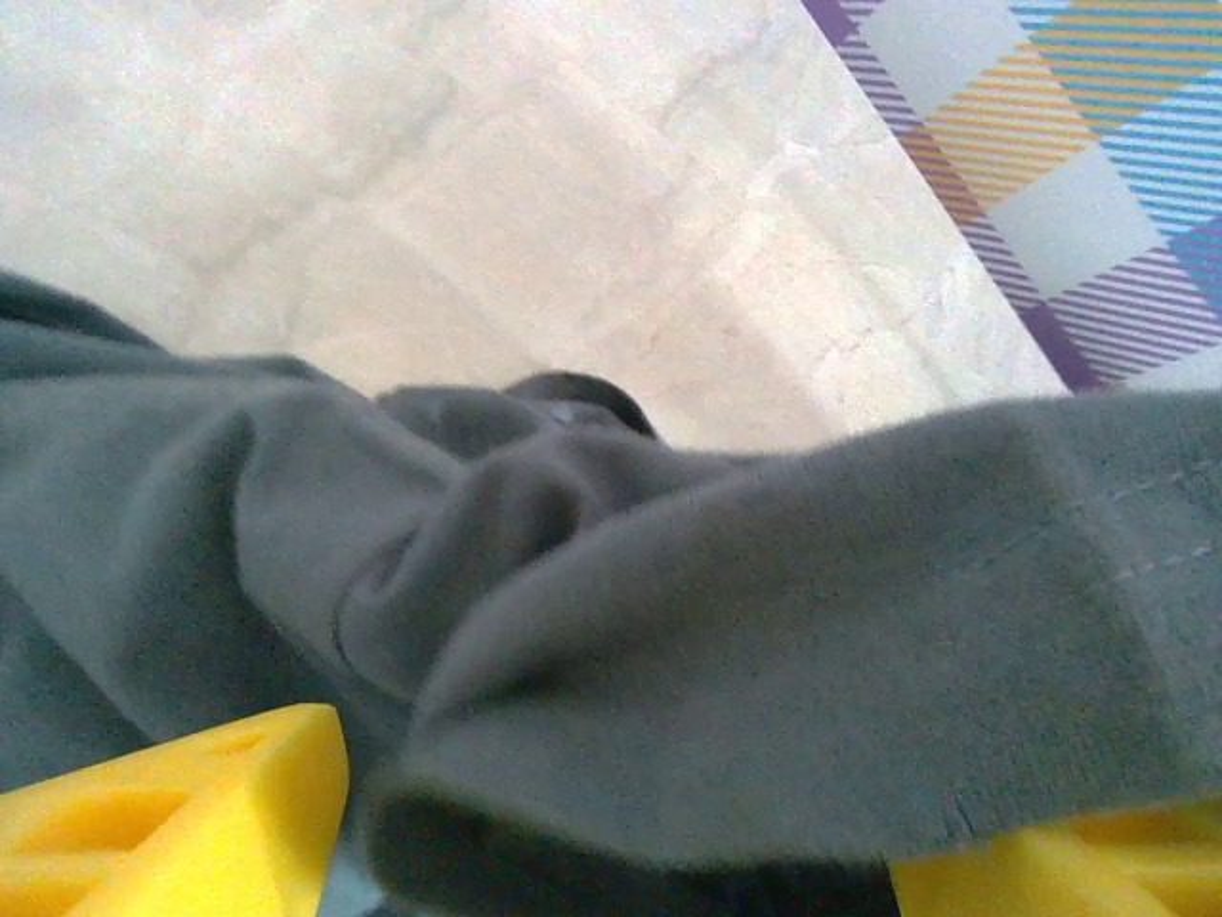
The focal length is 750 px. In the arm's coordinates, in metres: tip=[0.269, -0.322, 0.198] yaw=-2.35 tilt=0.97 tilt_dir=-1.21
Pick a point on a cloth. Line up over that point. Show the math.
Cloth: at (638, 677)
Where the gripper would land: (318, 762)
Error right in the picture ≈ -0.017 m (measured parallel to the ground, though from here the point appears right of the landing spot)
Error up in the picture ≈ 0.004 m
Picture right, in the arm's axes = (cos(yaw), sin(yaw)) = (cos(-2.35), sin(-2.35)) = (-0.703, -0.711)
Picture up, in the arm's axes = (-sin(yaw), cos(yaw)) = (0.711, -0.703)
Move = error right · picture right + error up · picture up = -0.017 · (-0.703, -0.711) + 0.004 · (0.711, -0.703) = (0.015, 0.009) m
Goal = tip + move = (0.269, -0.322) + (0.015, 0.009) = (0.284, -0.313) m
Length of the move = √(0.015² + 0.009²) = 0.017 m
Already lined up (within 0.02 m)? 0.017 < 0.02, so yes
